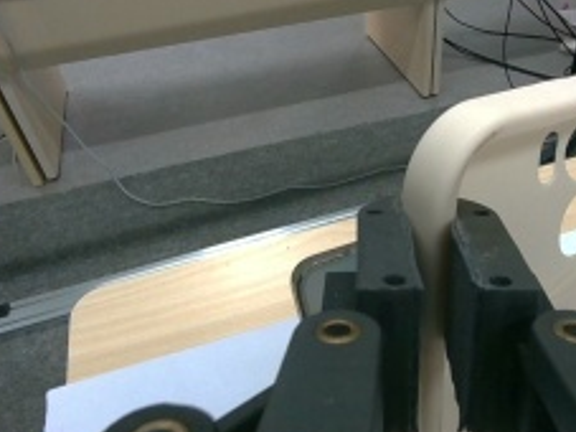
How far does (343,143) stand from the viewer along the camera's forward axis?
5.468 feet

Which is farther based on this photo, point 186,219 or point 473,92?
point 473,92

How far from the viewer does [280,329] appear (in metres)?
0.368

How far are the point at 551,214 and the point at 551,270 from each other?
22mm

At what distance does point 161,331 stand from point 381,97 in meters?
1.563

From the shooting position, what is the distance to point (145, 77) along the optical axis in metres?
2.137

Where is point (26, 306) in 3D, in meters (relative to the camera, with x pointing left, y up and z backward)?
(0.575, -0.202, -1.345)

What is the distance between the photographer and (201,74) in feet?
6.894

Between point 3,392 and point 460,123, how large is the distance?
1273 millimetres

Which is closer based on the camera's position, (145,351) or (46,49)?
(145,351)

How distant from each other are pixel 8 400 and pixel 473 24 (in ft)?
6.479

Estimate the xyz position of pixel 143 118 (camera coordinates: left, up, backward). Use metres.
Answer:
(0.466, 0.324, -1.916)

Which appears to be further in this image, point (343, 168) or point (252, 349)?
point (343, 168)

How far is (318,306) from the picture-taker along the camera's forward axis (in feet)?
0.651

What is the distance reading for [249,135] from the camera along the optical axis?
1760 millimetres

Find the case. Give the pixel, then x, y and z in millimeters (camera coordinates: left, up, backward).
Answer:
(551,184), at (-78, 9, -154)

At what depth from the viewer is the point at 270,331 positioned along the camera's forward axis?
369 mm

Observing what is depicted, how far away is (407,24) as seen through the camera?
5.818 feet
